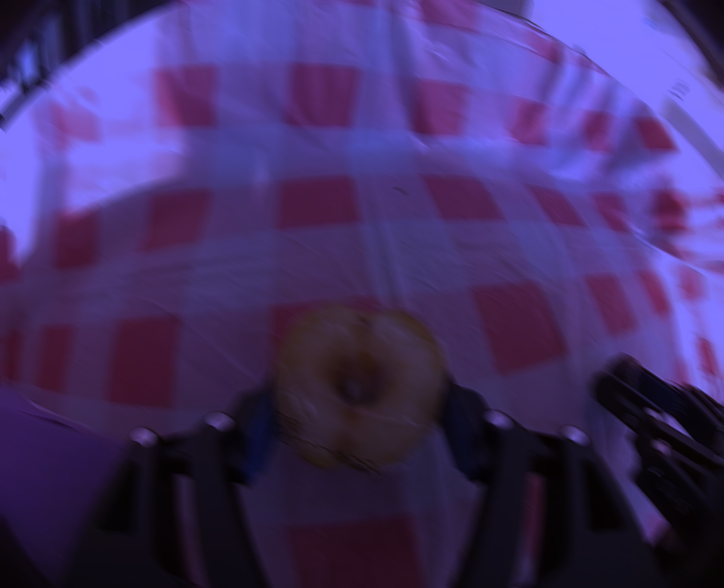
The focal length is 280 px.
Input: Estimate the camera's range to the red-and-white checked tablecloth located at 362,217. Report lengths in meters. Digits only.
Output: 0.180
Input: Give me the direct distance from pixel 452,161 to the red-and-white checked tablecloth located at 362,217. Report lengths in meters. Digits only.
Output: 0.120
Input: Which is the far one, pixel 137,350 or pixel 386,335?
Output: pixel 137,350
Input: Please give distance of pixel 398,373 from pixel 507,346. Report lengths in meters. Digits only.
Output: 0.082
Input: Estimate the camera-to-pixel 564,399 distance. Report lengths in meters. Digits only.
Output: 0.121
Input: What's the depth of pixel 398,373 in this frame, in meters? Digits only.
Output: 0.093
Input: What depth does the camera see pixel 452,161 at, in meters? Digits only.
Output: 0.226
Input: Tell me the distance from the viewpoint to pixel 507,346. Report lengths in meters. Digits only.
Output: 0.138
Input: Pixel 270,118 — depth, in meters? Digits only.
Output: 0.176
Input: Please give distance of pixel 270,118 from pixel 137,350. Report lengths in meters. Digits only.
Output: 0.189
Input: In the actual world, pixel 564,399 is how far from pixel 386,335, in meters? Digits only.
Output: 0.120
